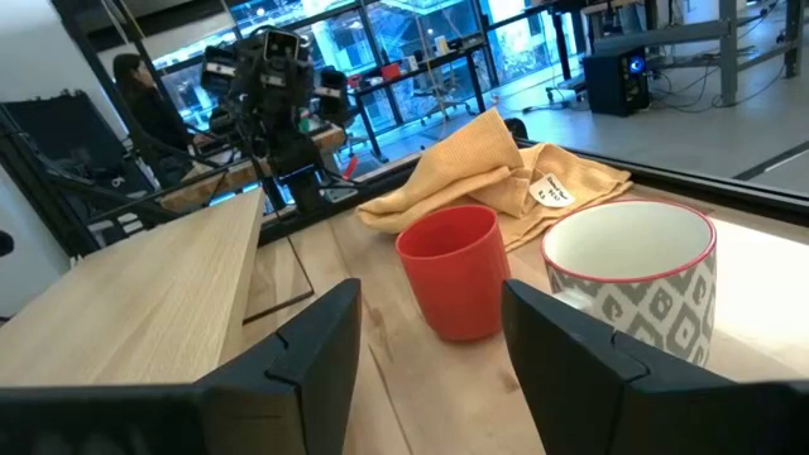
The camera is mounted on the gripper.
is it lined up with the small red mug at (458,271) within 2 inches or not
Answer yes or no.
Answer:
No.
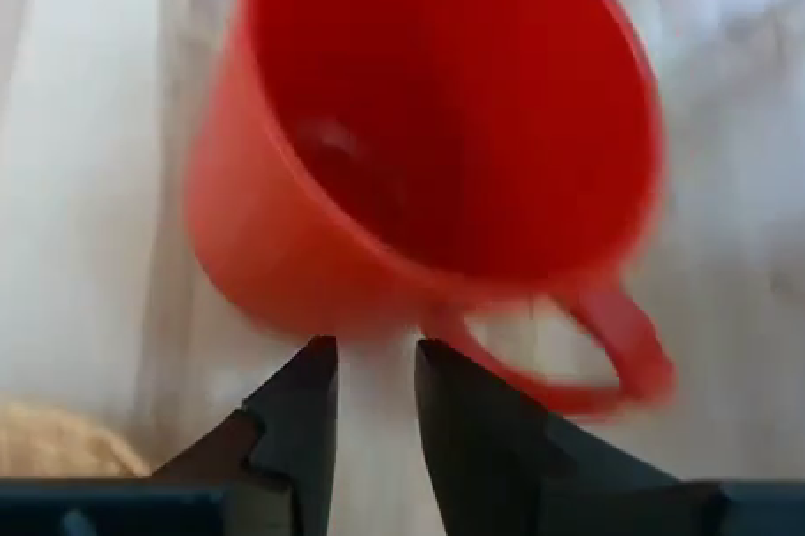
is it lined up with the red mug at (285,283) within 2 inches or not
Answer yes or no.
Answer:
Yes.
